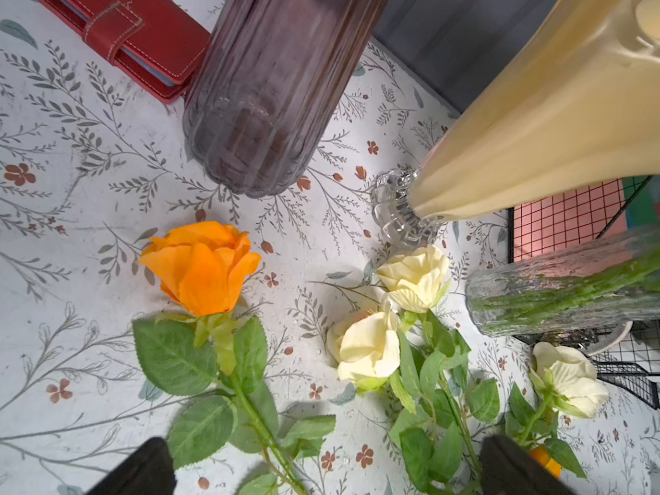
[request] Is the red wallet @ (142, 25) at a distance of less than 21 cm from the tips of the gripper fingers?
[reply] nope
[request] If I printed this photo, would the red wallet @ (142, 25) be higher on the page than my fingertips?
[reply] yep
